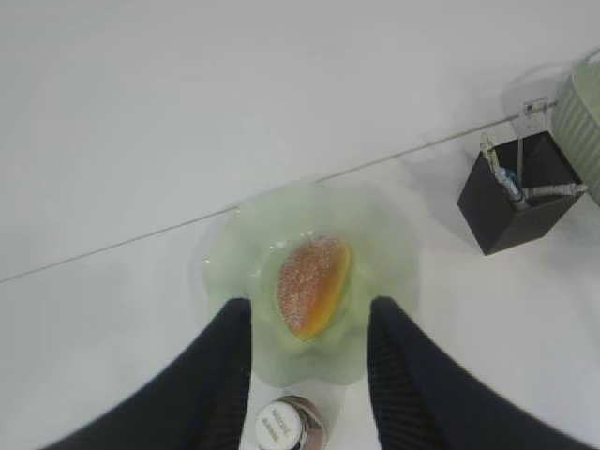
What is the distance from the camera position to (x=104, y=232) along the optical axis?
57.2cm

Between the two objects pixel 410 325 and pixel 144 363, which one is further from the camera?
pixel 144 363

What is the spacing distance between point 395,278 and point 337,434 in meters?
0.163

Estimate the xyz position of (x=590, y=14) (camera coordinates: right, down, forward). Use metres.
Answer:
(0.410, -0.276, 0.657)

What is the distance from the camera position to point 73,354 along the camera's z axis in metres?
0.510

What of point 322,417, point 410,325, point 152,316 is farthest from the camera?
point 152,316

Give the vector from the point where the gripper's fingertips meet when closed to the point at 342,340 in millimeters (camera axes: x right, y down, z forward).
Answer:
(42, 107, 367)

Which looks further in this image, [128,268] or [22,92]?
[22,92]

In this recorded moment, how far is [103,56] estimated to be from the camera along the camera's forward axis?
70.1 cm

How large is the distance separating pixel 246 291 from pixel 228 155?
19.2 cm

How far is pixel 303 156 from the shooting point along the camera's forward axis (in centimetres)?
59.6

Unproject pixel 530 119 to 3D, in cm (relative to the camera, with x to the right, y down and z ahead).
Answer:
(29.1, -11.4, 59.0)

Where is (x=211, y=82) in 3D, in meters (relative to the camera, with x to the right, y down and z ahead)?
(-0.127, -0.181, 0.662)

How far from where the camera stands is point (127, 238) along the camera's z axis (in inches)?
22.26

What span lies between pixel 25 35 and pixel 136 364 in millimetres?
562

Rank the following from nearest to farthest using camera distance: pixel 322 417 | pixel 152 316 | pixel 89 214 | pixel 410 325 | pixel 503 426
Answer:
pixel 503 426
pixel 410 325
pixel 322 417
pixel 152 316
pixel 89 214

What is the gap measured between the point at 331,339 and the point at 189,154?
0.303 meters

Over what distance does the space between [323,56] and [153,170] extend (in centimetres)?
28.8

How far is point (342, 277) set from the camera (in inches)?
18.77

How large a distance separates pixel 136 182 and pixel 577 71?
1.780 feet

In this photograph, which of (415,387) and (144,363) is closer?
(415,387)

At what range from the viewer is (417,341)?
0.094m

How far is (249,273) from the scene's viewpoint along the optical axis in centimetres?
51.8

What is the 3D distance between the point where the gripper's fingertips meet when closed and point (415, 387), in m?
0.045

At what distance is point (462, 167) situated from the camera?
0.568m

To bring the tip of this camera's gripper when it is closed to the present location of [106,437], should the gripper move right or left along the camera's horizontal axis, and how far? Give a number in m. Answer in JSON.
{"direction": "left", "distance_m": 0.029}

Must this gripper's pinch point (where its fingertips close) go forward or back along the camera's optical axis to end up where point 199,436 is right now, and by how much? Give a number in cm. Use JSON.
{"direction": "back", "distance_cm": 5.3}
